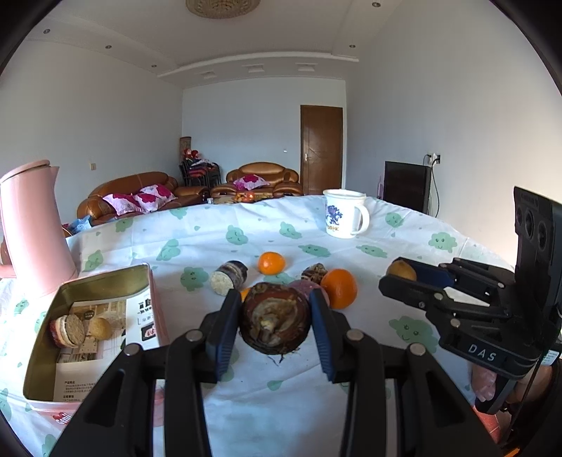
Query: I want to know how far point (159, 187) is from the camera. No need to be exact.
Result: 2.8m
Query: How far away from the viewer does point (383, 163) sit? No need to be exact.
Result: 2.3m
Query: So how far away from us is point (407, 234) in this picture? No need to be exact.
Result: 0.4m
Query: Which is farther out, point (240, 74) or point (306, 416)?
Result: Point (240, 74)
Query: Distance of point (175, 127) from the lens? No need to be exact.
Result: 3.7m
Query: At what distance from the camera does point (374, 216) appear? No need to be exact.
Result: 0.5m
